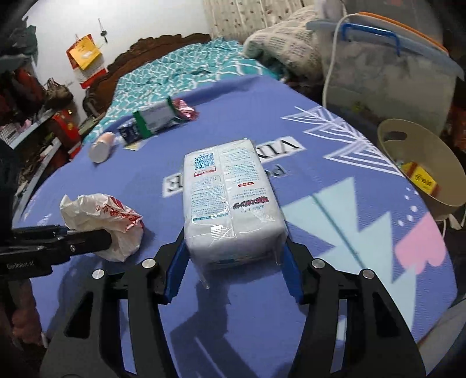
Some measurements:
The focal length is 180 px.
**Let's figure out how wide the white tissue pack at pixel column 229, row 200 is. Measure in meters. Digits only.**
0.059

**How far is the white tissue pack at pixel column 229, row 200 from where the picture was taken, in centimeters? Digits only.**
11.1

